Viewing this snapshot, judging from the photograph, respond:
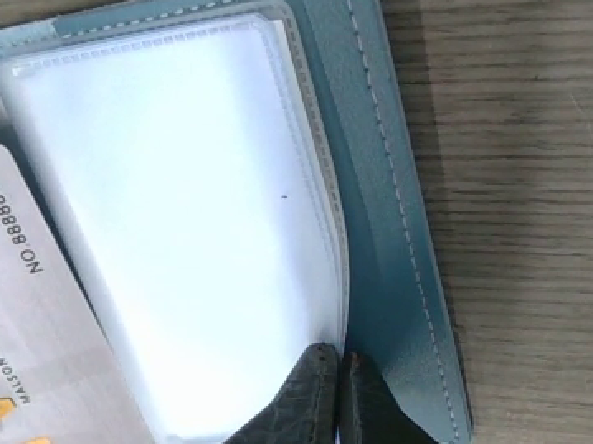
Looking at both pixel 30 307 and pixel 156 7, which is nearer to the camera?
pixel 156 7

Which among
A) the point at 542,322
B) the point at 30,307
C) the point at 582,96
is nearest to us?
the point at 582,96

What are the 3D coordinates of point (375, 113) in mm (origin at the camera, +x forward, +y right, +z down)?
(122, 14, -18)

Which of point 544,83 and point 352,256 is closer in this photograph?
point 544,83

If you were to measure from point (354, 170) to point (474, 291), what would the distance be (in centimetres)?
3.4

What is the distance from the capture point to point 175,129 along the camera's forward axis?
5.25 inches

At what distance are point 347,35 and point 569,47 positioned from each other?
0.035 m

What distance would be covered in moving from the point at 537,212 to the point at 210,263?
6.4 cm

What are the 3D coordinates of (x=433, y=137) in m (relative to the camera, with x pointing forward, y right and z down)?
(0.124, 0.024, -0.014)

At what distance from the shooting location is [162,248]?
0.147 metres

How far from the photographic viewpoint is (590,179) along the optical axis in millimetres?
118

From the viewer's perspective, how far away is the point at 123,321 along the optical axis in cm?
15.9

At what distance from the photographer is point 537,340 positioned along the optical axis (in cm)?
13.5

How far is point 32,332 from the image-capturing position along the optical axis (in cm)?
15.8

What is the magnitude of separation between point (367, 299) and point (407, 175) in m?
0.027

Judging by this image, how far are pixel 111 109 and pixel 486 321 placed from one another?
3.20 inches

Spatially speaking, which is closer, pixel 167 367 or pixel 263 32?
pixel 263 32

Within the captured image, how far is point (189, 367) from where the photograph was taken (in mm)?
161

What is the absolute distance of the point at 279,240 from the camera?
13.8cm

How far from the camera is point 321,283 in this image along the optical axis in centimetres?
14.0

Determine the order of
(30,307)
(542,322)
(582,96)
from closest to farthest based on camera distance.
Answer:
(582,96) → (542,322) → (30,307)

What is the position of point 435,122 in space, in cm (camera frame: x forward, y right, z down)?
(12.3, 2.4, -1.7)
